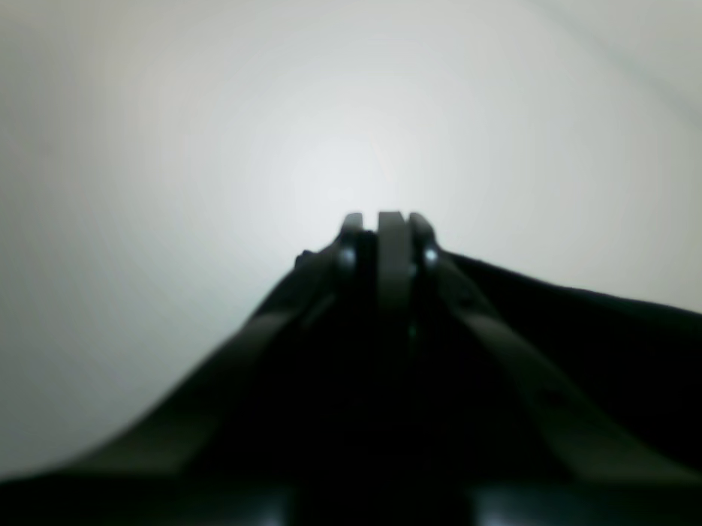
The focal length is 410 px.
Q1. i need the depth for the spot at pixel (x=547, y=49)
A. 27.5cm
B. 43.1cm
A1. A

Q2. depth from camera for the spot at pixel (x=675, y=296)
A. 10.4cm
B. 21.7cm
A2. B

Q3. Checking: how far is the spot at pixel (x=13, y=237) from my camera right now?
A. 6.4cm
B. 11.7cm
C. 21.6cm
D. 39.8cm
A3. C

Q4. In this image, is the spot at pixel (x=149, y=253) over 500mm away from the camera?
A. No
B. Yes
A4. A

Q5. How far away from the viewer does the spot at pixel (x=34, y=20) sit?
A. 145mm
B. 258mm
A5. B

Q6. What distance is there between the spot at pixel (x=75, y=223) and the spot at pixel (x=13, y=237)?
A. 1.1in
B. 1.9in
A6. A

